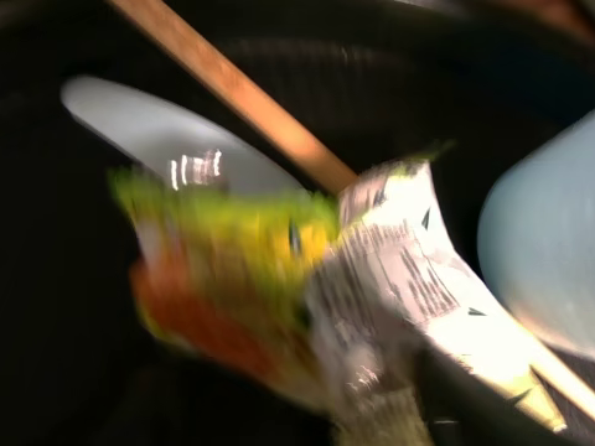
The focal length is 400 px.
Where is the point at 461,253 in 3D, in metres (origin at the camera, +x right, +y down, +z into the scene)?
(0.050, 0.009, 0.121)

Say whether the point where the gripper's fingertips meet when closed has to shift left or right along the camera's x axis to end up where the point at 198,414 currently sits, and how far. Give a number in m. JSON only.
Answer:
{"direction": "left", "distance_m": 0.024}

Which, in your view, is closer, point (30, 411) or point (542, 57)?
point (30, 411)

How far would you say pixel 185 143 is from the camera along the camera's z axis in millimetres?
106

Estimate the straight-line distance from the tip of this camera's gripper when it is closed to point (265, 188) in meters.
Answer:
0.045

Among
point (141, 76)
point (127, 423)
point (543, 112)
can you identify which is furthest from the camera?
point (543, 112)

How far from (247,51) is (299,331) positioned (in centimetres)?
8.3

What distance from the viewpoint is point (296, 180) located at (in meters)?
0.107

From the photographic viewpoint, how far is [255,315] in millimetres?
88

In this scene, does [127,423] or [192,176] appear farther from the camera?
[192,176]

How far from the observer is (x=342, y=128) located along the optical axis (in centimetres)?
12.2

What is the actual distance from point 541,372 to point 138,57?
0.472ft

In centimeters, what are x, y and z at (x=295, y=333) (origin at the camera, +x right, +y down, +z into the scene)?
(0.0, 2.4, 8.8)

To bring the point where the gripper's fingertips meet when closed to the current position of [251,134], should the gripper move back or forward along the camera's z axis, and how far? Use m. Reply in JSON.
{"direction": "forward", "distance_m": 0.021}

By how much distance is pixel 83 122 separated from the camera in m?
0.106

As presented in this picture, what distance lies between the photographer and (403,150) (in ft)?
0.408

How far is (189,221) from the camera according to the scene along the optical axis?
0.091 m

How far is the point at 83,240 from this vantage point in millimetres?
103

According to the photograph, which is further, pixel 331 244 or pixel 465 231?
pixel 465 231

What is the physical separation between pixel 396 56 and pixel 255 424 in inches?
4.57

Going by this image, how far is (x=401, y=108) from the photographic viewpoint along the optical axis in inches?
5.00

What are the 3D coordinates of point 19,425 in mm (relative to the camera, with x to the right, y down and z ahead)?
(-65, 47, 93)

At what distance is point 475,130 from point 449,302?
0.068m

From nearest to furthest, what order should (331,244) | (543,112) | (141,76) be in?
(331,244) → (141,76) → (543,112)

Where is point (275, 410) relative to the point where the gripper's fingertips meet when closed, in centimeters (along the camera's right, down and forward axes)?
(-0.5, 1.5, 0.8)

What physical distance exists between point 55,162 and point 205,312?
0.058 m

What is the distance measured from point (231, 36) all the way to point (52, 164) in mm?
61
